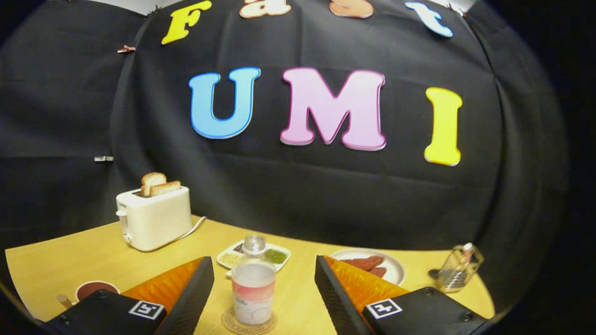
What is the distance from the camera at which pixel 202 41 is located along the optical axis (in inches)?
28.82

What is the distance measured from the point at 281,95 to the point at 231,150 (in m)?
0.294

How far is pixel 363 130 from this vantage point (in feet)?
2.134

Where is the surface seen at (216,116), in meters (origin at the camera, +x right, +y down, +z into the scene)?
(-0.305, -0.230, 0.742)

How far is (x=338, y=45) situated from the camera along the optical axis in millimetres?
638

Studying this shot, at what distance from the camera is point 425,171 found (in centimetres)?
62.0

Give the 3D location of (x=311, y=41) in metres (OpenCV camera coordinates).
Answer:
(0.069, -0.538, 0.654)

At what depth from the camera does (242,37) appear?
27.51 inches

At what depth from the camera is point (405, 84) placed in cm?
61.1

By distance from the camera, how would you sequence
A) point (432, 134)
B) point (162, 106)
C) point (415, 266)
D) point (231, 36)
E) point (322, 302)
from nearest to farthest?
point (322, 302)
point (415, 266)
point (432, 134)
point (231, 36)
point (162, 106)

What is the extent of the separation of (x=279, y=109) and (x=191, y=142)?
39.3 centimetres

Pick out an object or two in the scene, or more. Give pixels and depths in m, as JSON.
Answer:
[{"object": "round coaster", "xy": [249, 330], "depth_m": 0.223}]

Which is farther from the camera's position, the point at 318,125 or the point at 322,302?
the point at 318,125

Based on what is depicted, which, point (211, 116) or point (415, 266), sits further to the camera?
point (211, 116)

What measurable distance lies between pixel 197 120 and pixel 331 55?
59.2cm

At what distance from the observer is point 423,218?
0.629 meters

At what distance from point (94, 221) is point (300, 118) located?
4.260 ft

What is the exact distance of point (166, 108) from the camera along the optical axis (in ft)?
2.584
